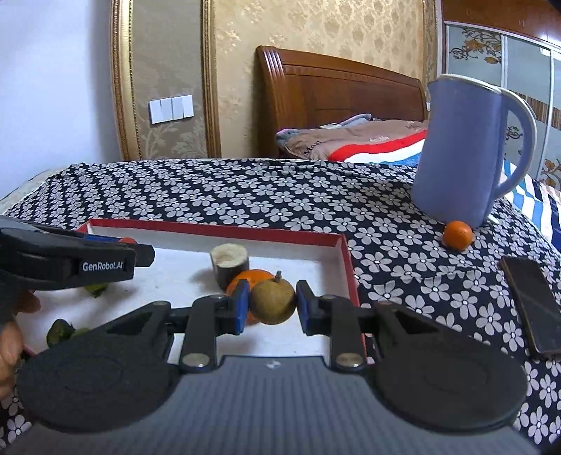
<question>Tell me the distance between the spot at column 279, row 18 and the brown longan at column 274, row 302. Reply in plain English.</question>
<answer>They're about 1.361 m apart.</answer>
<question>How far is it from the spot at column 82, row 99 over to the spot at column 257, row 209? Reply in plain English.</question>
<answer>0.899 m</answer>
<question>Compared to the spot at column 145, row 320, how much farther from the lens is the brown longan at column 274, row 302? Reply in plain English.</question>
<answer>Something like 0.047 m.</answer>
<question>Going by depth from the camera, is the spot at column 82, row 99 the nearer one relative to the spot at column 427, row 69? True or false?</question>
<answer>true</answer>
<question>Say which is nearer to the lens: the spot at column 257, row 209 or the spot at column 193, row 85. Reply in plain English.</question>
<answer>I'd say the spot at column 257, row 209.</answer>
<question>Give me the range from the camera to the spot at column 497, row 187. Reply in plain English.</question>
<answer>Depth: 0.302 m.</answer>
<question>Work out how far the spot at column 279, row 18 is from the camera's viewpoint. Reply in plain English.</question>
<answer>I'd say 0.996 m.</answer>
